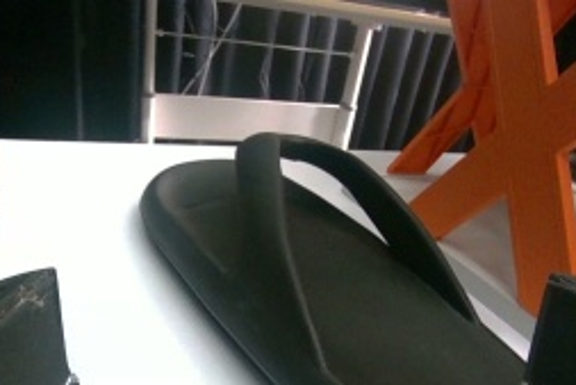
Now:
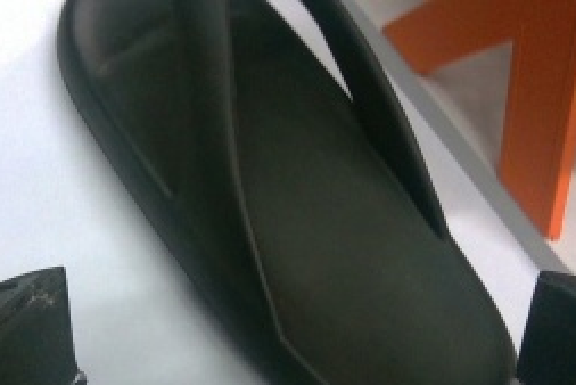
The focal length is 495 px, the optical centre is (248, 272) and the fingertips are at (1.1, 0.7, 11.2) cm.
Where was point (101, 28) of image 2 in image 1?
[178, 192]
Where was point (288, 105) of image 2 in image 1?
[325, 239]
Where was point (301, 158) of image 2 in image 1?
[338, 268]
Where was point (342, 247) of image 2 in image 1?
[378, 321]
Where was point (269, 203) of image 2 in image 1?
[312, 292]
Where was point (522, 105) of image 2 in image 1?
[527, 256]
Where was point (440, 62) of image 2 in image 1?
[453, 225]
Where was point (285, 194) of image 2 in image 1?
[325, 288]
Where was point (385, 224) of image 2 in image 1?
[419, 313]
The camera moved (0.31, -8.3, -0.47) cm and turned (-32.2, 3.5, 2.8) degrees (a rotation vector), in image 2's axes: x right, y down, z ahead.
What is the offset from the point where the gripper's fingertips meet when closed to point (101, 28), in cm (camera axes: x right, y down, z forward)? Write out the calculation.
Same point in image 1: (178, 192)
Lens distortion: small
Without the rotation = (178, 192) rotated by (32.2, -3.5, -2.8) degrees = (105, -162)
Shift in y = -162 - 28 = -190 px
Pixels from centre = -162 - 272 = -434 px
Depth = (focal length · move down - pixels from centre · move ahead) / shift = (495 · (-8.3) - (-434) · (-0.47)) / (-190) = (-4108.5 - 203.98) / (-190) = -4312.48 / (-190) = 22.7 cm
Right of the camera = (x - centre x) · depth / focal length = (101 - 248) · 22.7 / 495 = -6.7 cm
Down from the camera = (y - centre y) · depth / focal length = (28 - 272) · 22.7 / 495 = -11.2 cm
From the fingertips = (right, down, depth) - fingertips = (-6.7, -11.2, 22.7) - (1.1, 0.7, 11.2) = (-7.8, -11.9, 11.5) cm
Between the fingers? no
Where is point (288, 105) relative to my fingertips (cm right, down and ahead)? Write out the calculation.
Same point in image 1: (325, 239)
Lens distortion: small
Without the rotation = (325, 239) rotated by (32.2, -3.5, -2.8) degrees = (298, -90)
Shift in y = -90 - 105 = -195 px
Pixels from centre = -90 - 272 = -362 px
Depth = (focal length · move down - pixels from centre · move ahead) / shift = (495 · (-8.3) - (-362) · (-0.47)) / (-195) = (-4108.5 - 170.14) / (-195) = -4278.64 / (-195) = 21.9 cm
Right of the camera = (x - centre x) · depth / focal length = (288 - 248) · 21.9 / 495 = 1.8 cm
Down from the camera = (y - centre y) · depth / focal length = (105 - 272) · 21.9 / 495 = -7.4 cm
From the fingertips = (right, down, depth) - fingertips = (1.8, -7.4, 21.9) - (1.1, 0.7, 11.2) = (0.7, -8.1, 10.7) cm
Between the fingers? no
